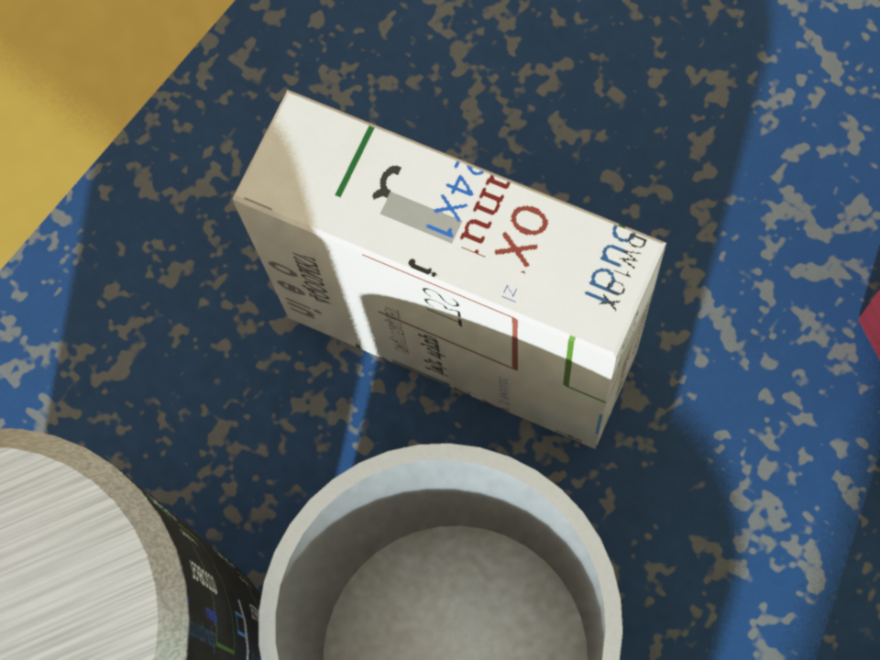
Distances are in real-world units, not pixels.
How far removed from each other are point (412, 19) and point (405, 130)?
0.030m

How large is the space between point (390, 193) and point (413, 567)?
0.329 feet

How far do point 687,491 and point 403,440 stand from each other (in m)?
0.067

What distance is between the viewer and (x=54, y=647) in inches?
10.17

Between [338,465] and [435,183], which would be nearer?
[435,183]

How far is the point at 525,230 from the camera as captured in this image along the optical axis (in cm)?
31.4

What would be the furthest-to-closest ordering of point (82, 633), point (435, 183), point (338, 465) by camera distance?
point (338, 465) > point (435, 183) > point (82, 633)

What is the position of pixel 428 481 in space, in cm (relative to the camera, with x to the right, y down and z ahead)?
(-0.2, 3.0, 32.5)

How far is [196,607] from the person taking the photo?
0.271 meters

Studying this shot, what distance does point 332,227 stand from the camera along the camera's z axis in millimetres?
316

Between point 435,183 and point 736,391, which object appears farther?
point 736,391

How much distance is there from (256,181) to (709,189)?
0.431 ft

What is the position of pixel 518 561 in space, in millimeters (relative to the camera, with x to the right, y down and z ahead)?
(18, 53, 377)

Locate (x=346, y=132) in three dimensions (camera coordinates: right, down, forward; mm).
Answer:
(-18, -38, 321)

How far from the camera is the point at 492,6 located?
0.419 m

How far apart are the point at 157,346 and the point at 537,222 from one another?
0.404 feet

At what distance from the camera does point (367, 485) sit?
12.24 inches

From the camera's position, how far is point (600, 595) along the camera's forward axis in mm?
301

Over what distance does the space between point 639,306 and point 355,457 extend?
0.333ft

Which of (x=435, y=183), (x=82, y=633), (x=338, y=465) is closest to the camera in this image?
(x=82, y=633)

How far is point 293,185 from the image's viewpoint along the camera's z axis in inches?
12.54

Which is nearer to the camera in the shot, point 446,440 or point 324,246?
point 324,246

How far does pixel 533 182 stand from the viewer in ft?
1.330
